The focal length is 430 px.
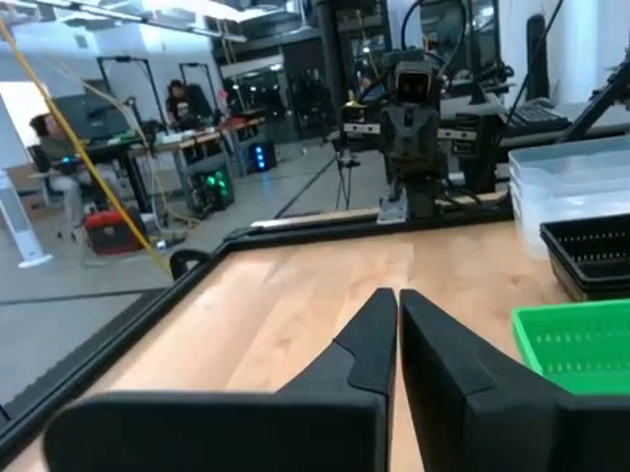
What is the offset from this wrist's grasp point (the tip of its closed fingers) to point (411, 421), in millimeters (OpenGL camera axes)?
(56, -126, -219)

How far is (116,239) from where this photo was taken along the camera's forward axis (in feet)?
12.838

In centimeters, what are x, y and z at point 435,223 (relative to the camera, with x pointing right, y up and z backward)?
(20.6, 2.1, -71.2)

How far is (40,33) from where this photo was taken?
14.903 feet

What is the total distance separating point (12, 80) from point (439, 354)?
19.640ft

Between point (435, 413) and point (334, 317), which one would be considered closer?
point (435, 413)

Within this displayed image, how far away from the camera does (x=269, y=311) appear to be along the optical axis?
0.560m

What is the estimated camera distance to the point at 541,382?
0.058m

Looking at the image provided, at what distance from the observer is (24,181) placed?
4.167 metres

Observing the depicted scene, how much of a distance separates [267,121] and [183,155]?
110.9 cm

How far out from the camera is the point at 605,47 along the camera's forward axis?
321.7 centimetres

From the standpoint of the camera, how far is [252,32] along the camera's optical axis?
15.603 ft

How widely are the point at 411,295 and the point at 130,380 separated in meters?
0.458

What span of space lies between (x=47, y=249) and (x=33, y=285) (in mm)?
778

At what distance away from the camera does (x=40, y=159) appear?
3880 millimetres

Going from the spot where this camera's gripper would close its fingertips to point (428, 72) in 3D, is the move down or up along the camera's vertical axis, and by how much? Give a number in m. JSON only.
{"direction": "up", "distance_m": 0.229}

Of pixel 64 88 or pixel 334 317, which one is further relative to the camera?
pixel 64 88

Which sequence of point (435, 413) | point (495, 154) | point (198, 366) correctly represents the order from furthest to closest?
point (495, 154), point (198, 366), point (435, 413)

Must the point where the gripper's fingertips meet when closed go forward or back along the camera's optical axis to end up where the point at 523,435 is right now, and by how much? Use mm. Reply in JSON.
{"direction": "back", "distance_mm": 67}

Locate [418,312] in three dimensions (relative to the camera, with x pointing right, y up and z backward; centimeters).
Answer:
(2.2, -1.6, -8.8)

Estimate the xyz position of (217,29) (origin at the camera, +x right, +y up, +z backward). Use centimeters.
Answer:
(-106.2, 227.6, -479.9)

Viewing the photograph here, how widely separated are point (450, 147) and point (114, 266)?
361.2cm

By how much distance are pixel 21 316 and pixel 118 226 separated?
42.09 inches

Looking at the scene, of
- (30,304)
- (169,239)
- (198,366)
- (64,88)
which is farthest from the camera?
(64,88)

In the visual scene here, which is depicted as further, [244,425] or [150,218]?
[150,218]

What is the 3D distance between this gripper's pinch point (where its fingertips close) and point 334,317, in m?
0.408

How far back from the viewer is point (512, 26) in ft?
10.566
